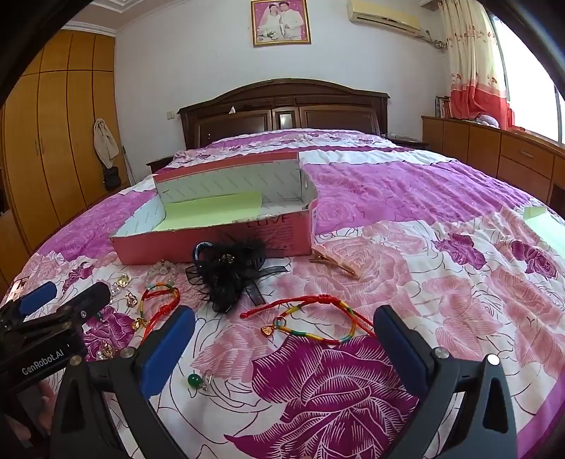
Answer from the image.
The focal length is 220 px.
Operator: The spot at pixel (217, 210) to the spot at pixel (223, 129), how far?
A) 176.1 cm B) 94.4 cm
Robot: A) 176.1 cm
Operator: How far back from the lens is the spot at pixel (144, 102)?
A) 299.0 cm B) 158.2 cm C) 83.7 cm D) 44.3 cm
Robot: B) 158.2 cm
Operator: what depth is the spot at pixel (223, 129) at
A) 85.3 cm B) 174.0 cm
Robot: B) 174.0 cm
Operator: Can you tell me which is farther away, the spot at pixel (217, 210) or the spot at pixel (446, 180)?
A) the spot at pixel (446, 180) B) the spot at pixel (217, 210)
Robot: A) the spot at pixel (446, 180)
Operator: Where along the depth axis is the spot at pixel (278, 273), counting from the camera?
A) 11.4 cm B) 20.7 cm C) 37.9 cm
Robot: B) 20.7 cm
